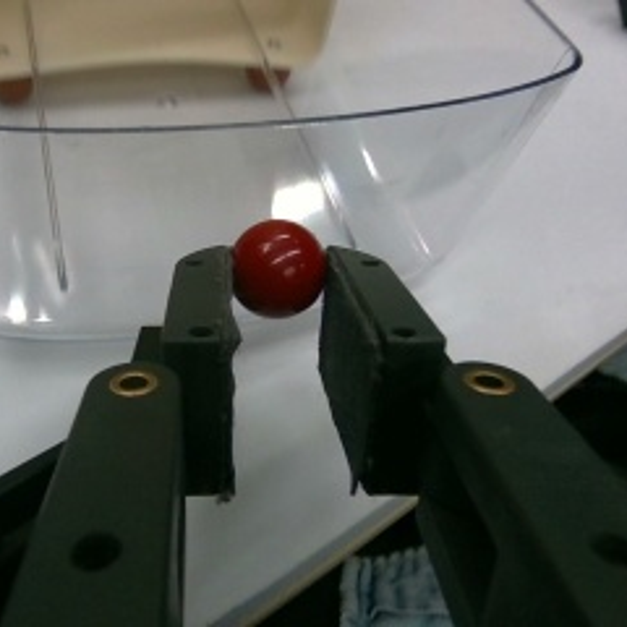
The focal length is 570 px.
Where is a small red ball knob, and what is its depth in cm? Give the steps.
Pixel: (278, 267)
Endpoints: (279, 220), (279, 317)
Size in the image = 317 − 220 = 97 px
True size ≈ 1.8 cm
Distance = focal length × true size / size in the image = 570 × 1.8 / 97 = 10.6 cm
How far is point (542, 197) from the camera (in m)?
0.196
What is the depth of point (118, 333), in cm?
14.3
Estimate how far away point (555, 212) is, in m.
0.191
